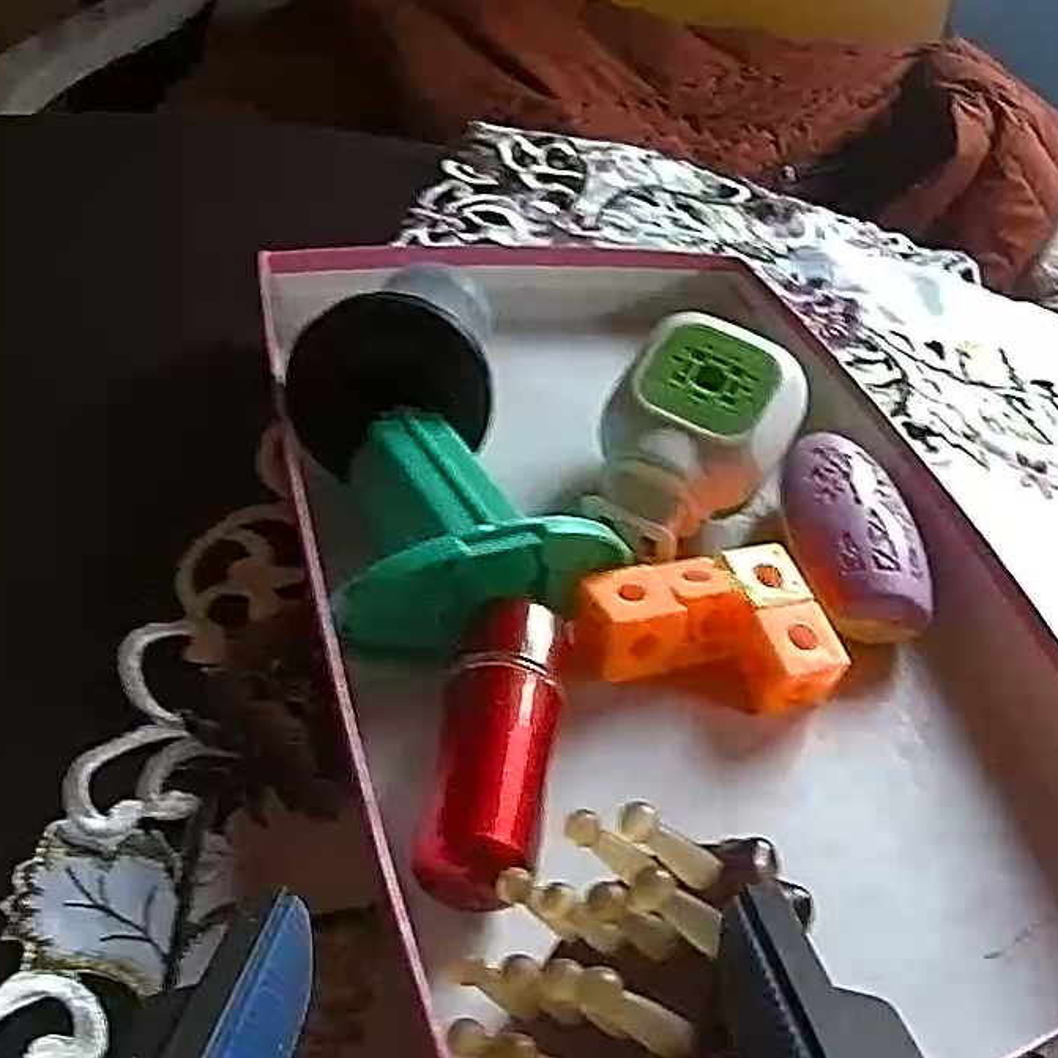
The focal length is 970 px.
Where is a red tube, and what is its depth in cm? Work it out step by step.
Position in the image: (478, 830)
Edge pixels: (440, 743), (548, 766)
Apparent size = √((548 − 440)² + (766 − 743)²) = 110 px
Real size ≈ 2.3 cm
Distance from the camera = focal length × real size / apparent size = 970 × 2.3 / 110 = 20.3 cm
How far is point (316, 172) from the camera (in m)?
0.426
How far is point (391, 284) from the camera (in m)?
0.273
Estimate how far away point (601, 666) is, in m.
0.232
